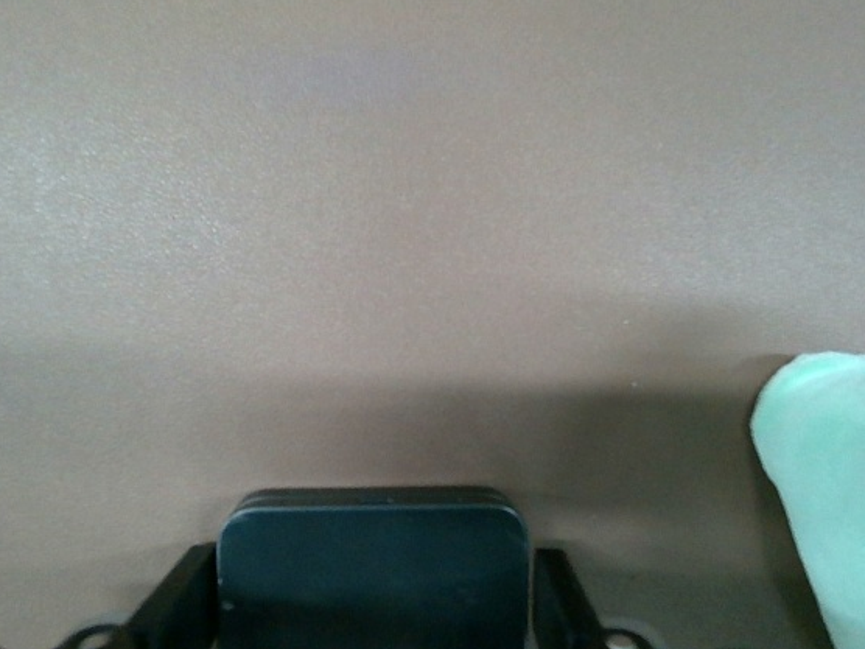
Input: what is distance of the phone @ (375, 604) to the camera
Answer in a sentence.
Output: I'd estimate 5.3 inches.
